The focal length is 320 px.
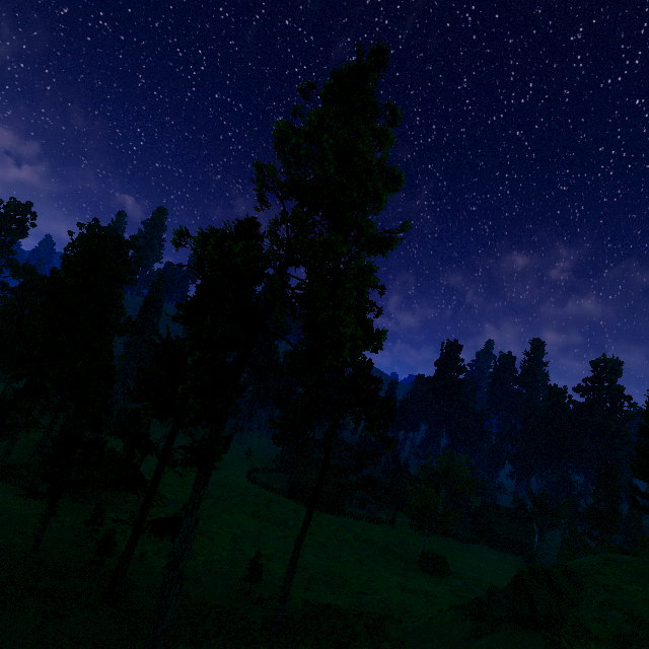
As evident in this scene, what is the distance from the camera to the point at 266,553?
3950cm

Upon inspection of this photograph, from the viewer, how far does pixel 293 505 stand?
55969 mm

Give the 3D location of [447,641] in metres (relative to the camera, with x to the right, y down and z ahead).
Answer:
(9.55, 24.57, 25.16)

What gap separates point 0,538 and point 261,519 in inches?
1182

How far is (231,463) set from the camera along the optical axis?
7519 centimetres

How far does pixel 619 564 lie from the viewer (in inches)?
1171

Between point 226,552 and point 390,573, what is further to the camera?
point 390,573

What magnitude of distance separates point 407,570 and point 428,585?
5.18 meters

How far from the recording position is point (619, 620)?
74.6ft

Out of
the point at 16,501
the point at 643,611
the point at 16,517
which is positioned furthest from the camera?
the point at 16,501

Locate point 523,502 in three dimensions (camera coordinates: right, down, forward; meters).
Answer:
(44.83, 40.04, 73.00)

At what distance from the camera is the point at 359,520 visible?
199 ft

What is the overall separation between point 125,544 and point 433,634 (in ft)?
101

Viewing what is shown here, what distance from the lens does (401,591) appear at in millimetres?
34906

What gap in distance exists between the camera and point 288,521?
50250 millimetres

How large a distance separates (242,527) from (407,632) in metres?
25.8

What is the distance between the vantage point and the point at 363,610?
98.1ft

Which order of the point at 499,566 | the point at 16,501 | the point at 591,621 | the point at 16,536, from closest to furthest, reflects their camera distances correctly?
the point at 591,621 < the point at 16,536 < the point at 16,501 < the point at 499,566

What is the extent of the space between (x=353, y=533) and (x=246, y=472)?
1142 inches

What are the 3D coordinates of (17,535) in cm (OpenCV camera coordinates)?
(-2806, 1934, 2969)

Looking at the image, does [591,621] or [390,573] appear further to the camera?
[390,573]

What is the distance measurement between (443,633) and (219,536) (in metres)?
27.0

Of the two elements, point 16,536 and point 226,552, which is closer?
point 16,536
